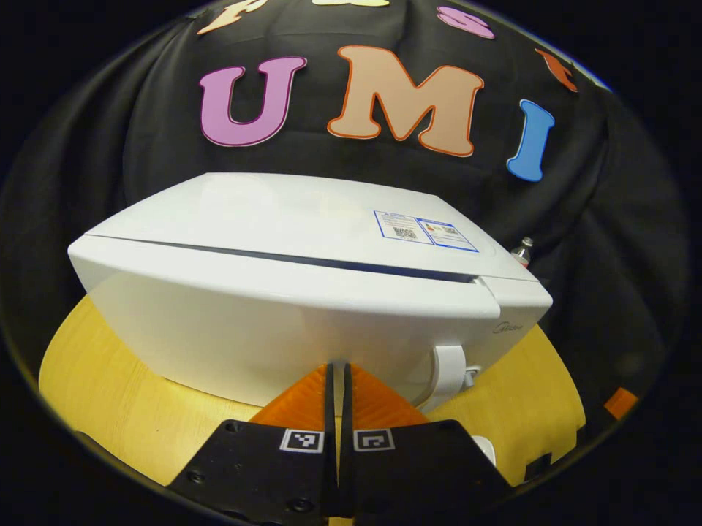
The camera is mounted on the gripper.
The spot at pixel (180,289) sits 9.6 cm from the camera.
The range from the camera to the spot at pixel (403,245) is 14.7 cm.
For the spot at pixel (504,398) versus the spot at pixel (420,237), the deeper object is the spot at pixel (504,398).
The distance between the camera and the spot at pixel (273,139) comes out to 47.0 cm.
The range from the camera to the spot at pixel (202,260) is 10.3 cm.
